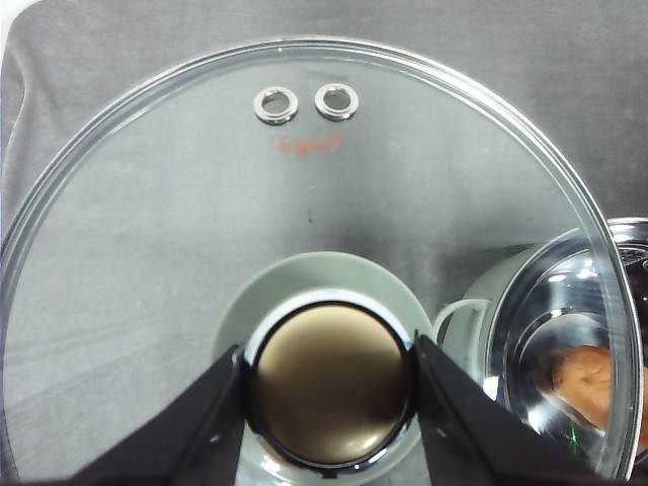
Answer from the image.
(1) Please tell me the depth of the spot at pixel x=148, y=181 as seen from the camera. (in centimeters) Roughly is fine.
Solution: I'd estimate 50 centimeters.
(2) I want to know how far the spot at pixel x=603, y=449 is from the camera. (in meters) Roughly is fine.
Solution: 0.17 meters.
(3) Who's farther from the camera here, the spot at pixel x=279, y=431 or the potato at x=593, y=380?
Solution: the potato at x=593, y=380
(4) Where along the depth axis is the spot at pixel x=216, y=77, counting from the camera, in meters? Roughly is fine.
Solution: Around 0.17 meters.
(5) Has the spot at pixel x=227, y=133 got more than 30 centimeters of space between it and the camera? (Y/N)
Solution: Y
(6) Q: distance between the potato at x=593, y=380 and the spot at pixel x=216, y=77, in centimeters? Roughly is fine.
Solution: I'd say 35 centimeters.
